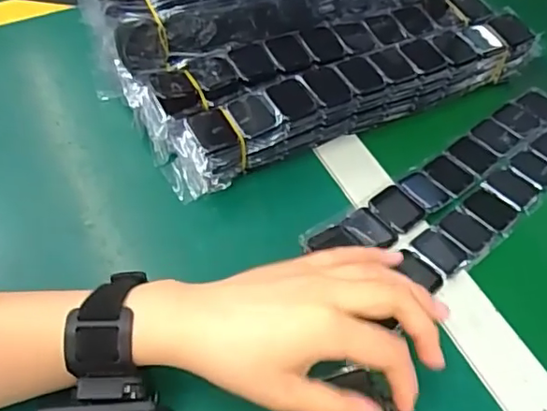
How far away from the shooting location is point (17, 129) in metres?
1.295

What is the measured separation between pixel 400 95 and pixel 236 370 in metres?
0.284

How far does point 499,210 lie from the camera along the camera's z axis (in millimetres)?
443

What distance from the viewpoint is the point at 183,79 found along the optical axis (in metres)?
0.461

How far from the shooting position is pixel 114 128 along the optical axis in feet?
4.094

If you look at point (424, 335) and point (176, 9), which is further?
point (176, 9)

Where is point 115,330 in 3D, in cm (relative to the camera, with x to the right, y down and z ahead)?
(-8.2, 6.5, 29.6)

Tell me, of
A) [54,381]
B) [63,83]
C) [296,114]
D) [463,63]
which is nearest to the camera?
[54,381]

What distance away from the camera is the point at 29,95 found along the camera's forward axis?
1.288 meters

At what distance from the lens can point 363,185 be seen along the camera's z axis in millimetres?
447

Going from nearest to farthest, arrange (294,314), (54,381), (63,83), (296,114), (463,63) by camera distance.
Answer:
(294,314) → (54,381) → (296,114) → (463,63) → (63,83)

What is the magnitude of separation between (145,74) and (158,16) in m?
0.047

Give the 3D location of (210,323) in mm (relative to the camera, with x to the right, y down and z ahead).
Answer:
(-33, 62, 296)

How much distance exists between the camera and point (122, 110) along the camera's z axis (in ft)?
4.007

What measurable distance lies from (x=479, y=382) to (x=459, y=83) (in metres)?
0.270

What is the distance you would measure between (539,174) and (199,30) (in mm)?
305

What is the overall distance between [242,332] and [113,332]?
2.65 inches

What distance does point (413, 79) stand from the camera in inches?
18.39

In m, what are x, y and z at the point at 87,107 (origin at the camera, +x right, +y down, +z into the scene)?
(-0.407, -0.215, 1.253)

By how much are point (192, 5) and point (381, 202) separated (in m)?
0.215

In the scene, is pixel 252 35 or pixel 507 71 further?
pixel 507 71

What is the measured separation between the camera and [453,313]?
381 millimetres

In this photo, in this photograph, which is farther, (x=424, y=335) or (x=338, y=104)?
(x=338, y=104)
